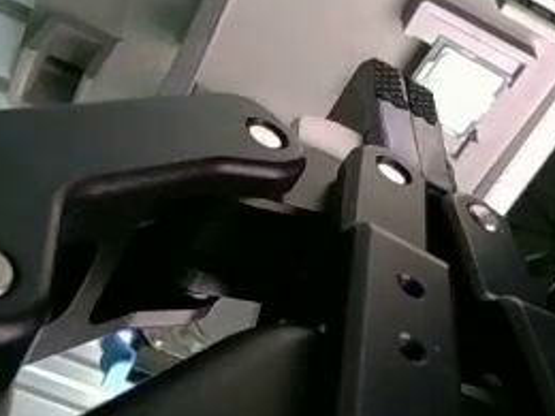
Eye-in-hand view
Operator: Looking at this photo, what's the depth of pixel (338, 5) (mm)? Format: JSON
Robot: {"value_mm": 358}
Operator: Would you say pixel (357, 252) is behind pixel (261, 18), depth-wise, from the camera's view? Format: JSON
Robot: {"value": false}
Operator: What's the range from the camera to pixel (90, 214) (mm)? Format: JSON
Robot: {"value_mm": 91}
Operator: Would you say pixel (156, 199) or pixel (366, 16) is farther from the camera? Format: JSON
Robot: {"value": "pixel (366, 16)"}
Operator: What's the distance to pixel (312, 109) from the camera position (mm)? Format: JSON
Robot: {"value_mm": 388}
Operator: how far is pixel (357, 252) from pixel (338, 5) in real life
Use mm. Format: JSON
Robot: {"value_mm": 278}
Operator: How far do you reckon pixel (366, 16) is from pixel (312, 109) (mm)? Format: JSON
Robot: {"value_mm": 52}
